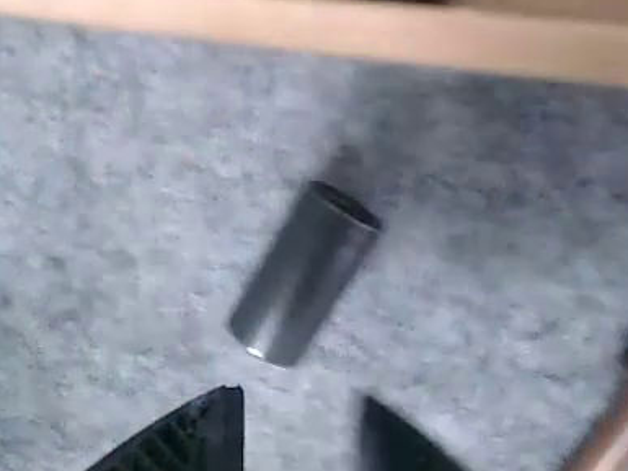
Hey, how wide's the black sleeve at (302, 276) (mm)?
My estimate is 17 millimetres.
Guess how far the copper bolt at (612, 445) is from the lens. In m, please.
Depth: 0.153 metres.
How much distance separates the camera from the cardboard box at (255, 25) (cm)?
7.6 centimetres.
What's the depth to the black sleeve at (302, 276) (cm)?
It's about 14.0 centimetres away.
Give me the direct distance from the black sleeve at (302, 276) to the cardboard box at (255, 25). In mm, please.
Best guess: 68 millimetres.
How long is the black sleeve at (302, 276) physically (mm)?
That's around 37 millimetres.
